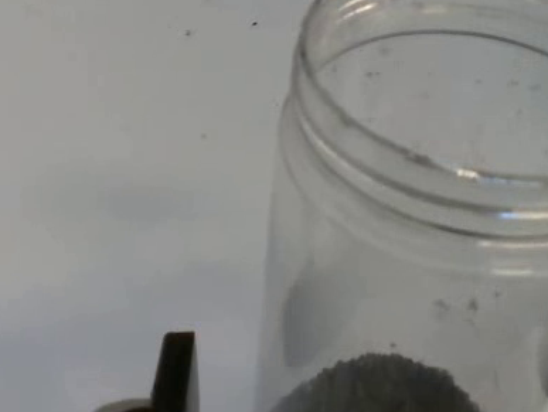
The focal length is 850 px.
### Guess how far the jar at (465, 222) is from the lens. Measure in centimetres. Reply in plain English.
13.5 cm from the camera.

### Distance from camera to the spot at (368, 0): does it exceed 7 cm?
yes

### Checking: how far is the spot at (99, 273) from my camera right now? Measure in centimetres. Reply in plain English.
It's roughly 33.4 cm from the lens.

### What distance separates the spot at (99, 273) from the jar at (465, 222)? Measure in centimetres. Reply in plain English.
Looks like 22.3 cm.

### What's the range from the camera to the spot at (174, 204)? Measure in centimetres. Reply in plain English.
36.3 cm, roughly.

